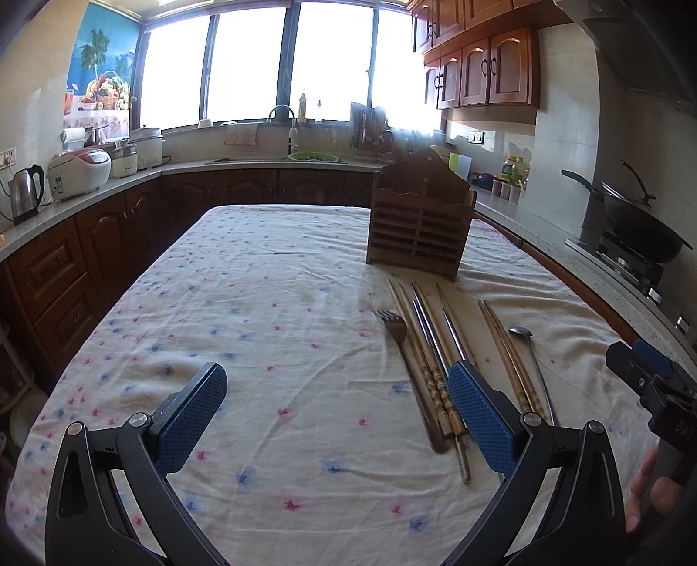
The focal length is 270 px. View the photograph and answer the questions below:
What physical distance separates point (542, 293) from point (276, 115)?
1.929 m

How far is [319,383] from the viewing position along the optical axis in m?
0.203

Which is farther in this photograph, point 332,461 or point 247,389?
point 247,389

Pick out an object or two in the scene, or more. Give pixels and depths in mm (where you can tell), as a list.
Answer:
- sink (304, 157)
- kettle (26, 191)
- metal spoon (523, 332): 264 mm
- slatted wooden utensil holder (420, 227): 356 mm
- cloth-covered table (261, 304): 289 mm
- metal fork (399, 335): 261 mm

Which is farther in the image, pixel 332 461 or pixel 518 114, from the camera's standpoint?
pixel 518 114

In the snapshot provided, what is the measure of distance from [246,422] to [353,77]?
224.5 cm

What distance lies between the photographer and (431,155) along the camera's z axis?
1.184 ft

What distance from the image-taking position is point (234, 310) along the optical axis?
0.275 metres

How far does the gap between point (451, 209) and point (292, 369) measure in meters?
0.285

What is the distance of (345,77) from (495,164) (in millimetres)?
1288

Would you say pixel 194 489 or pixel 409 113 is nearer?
pixel 194 489

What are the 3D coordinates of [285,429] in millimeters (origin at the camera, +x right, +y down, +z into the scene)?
(-34, 98, 163)

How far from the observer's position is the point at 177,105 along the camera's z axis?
1.531m

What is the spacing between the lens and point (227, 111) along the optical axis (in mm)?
1661

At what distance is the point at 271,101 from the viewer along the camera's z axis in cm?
166.7

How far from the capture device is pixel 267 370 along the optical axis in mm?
208

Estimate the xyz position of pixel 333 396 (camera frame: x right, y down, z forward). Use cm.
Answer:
(-0.2, 8.4, 19.2)

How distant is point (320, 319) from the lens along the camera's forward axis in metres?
0.275
